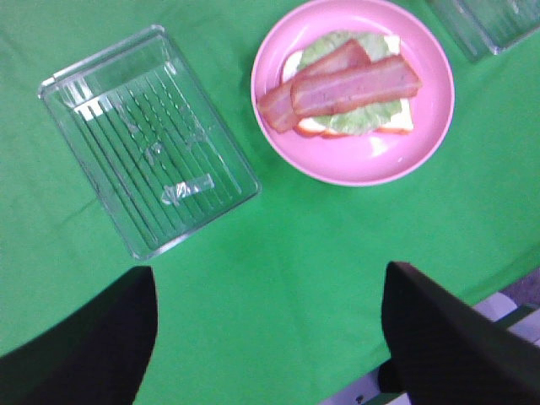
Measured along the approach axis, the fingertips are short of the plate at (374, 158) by 0.324 meters.
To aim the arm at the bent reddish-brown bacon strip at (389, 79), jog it 0.130 meters to the right and 0.020 meters up.
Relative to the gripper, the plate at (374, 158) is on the right.
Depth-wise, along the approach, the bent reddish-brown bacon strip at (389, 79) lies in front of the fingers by 0.338 meters.
